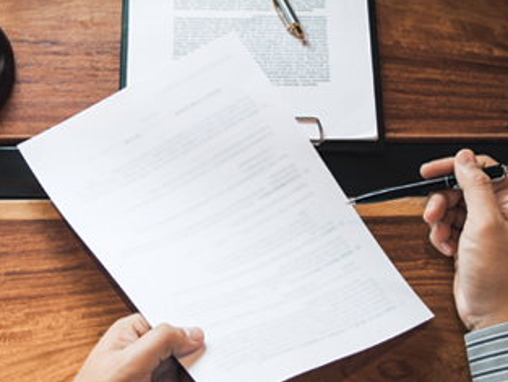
Q1. Compared to 9 centimeters, is the document with paragraph at pixel (224, 221) wider? Yes or no?
A1. Yes.

Q2. Determine the length of the document with paragraph at pixel (224, 221).
A2. 29.0 centimeters.

Q3. What distance is the document with paragraph at pixel (224, 221) from the camera at?
A3. 66.6 centimeters.

Q4. Say how far the document with paragraph at pixel (224, 221) is from the black pen at pixel (432, 184).
A4. 17.2 centimeters.

